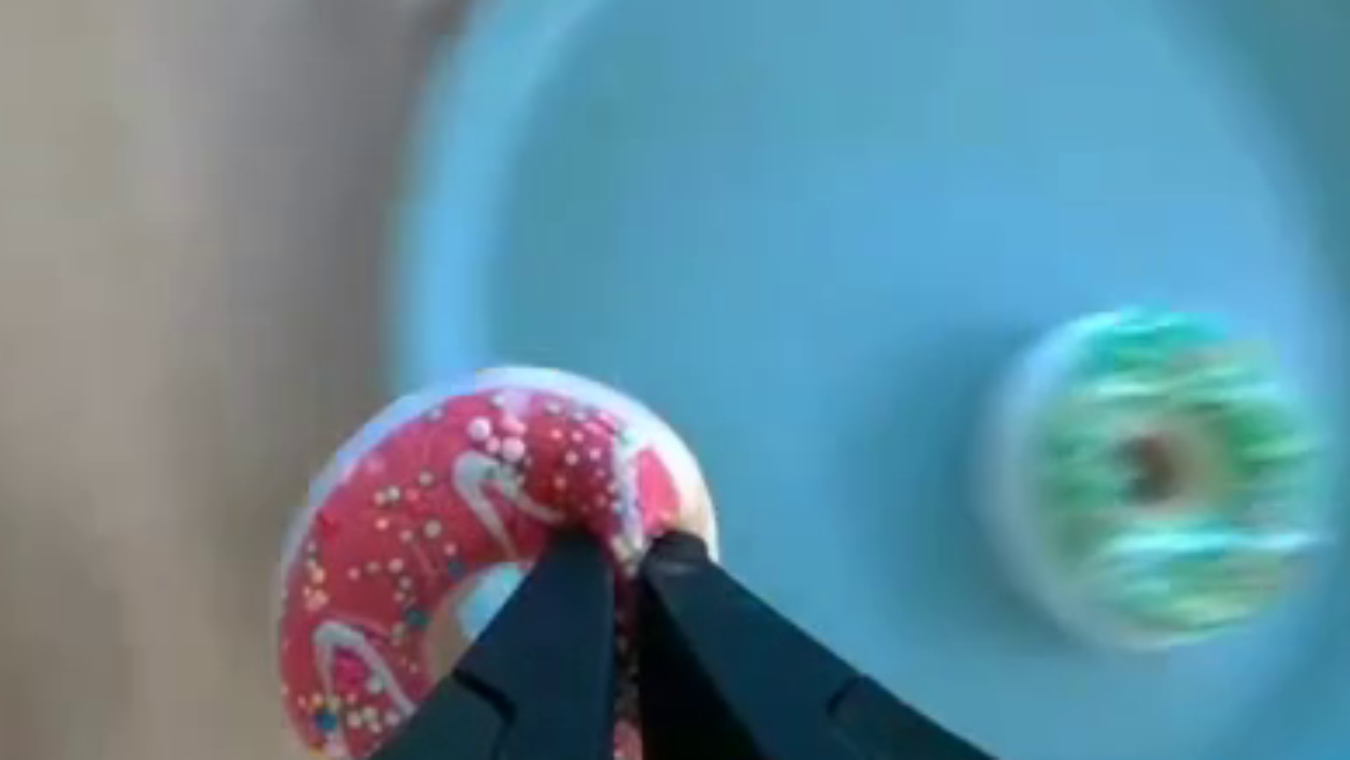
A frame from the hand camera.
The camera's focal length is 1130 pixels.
If the picture were gradually cropped from its right side, which of the tiny green-iced donut at (1153, 452) or the tiny red-pink donut at (508, 456) would survive longer? the tiny red-pink donut
If this camera image were flipped horizontally once, which side of the tiny green-iced donut at (1153, 452) would the tiny red-pink donut at (508, 456) be on: left or right? right
